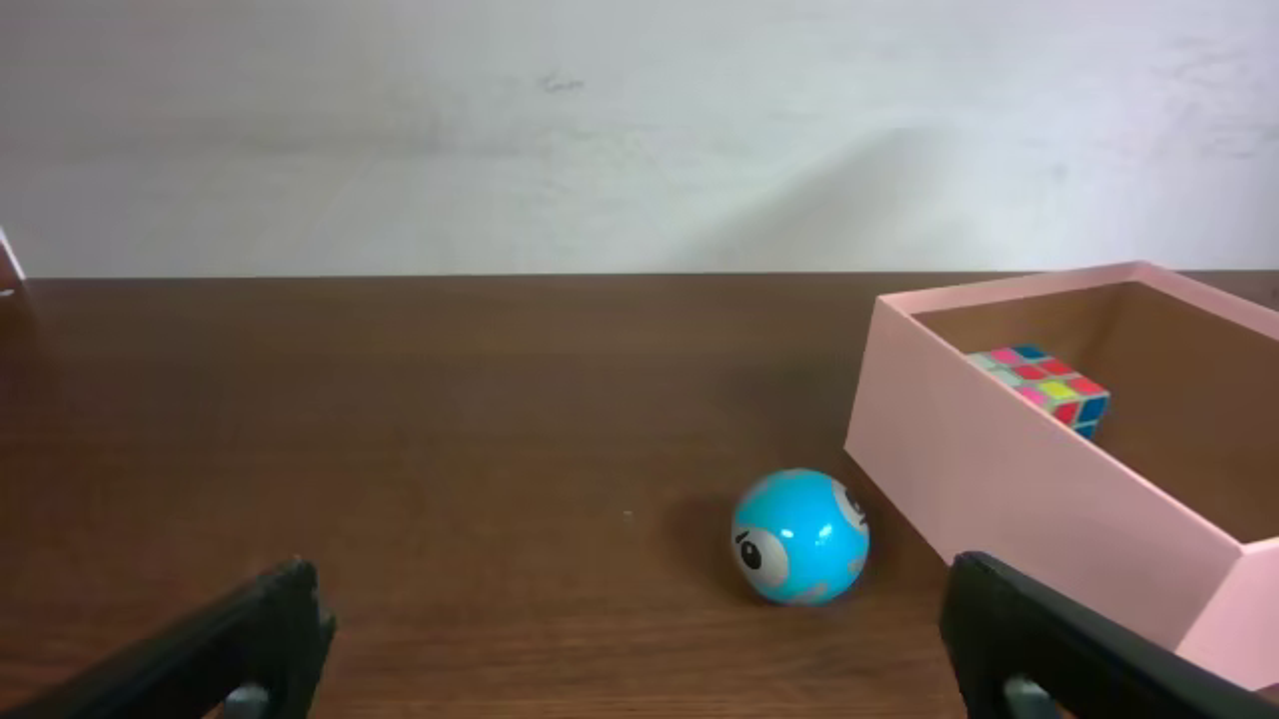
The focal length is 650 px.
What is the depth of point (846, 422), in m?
0.417
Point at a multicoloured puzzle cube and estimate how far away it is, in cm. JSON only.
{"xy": [1046, 380], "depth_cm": 35.2}
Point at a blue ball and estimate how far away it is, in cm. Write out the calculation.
Position in the image: (802, 532)
Edge pixels: (759, 484), (840, 591)
Apparent size = √((840 − 759)² + (591 − 484)²) = 134 px
True size ≈ 5.4 cm
Depth = focal length × true size ÷ apparent size = 650 × 5.4 ÷ 134 = 26.2 cm
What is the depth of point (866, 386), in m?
0.367
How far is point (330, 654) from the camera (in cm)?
26.9
